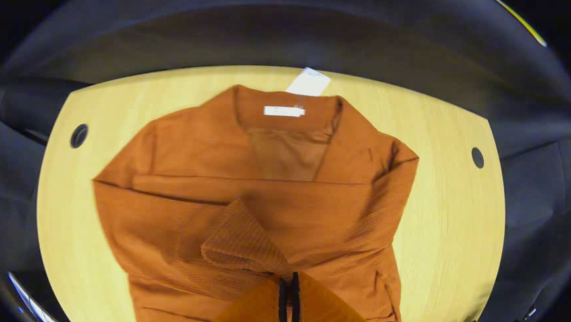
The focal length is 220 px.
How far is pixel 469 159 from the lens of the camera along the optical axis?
30.6 cm

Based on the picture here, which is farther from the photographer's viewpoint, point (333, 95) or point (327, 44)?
point (333, 95)

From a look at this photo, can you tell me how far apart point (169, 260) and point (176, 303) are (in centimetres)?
7.4

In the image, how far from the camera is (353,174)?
26.9cm

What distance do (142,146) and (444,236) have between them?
19.96 inches

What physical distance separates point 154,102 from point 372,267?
0.433m

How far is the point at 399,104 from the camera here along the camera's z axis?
0.316m

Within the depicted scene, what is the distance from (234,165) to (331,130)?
14.3 cm

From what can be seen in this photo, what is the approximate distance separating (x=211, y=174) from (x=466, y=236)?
18.05 inches

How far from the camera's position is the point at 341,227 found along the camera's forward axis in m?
0.241

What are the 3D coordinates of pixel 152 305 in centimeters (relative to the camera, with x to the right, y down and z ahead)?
(-18.7, 21.2, 17.7)

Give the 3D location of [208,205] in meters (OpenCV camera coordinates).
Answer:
(-0.092, 0.058, 0.236)

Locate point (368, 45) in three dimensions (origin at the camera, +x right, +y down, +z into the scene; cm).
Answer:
(10.0, -16.8, 21.4)

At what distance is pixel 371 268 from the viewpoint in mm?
225

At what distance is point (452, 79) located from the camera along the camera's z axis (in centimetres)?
22.9

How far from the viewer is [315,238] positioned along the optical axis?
0.763ft

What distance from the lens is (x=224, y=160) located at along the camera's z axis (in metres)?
0.263

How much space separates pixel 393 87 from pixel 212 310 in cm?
47.9

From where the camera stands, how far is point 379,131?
0.992ft

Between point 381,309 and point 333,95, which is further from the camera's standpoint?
point 333,95
